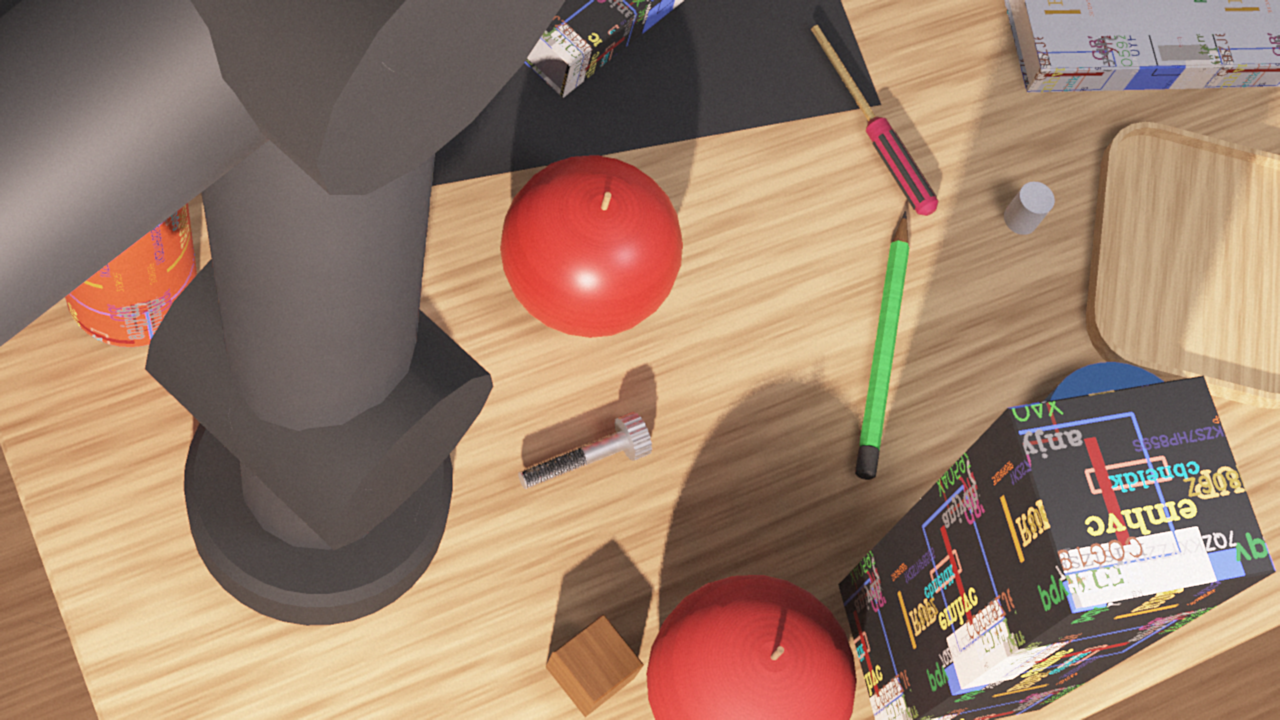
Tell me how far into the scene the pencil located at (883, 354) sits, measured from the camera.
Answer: 78.2 centimetres
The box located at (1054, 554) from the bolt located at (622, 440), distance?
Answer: 23.6 centimetres
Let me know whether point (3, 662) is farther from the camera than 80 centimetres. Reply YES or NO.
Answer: YES
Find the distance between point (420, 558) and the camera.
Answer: 68.7 centimetres
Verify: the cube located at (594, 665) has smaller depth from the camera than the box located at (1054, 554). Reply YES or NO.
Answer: NO
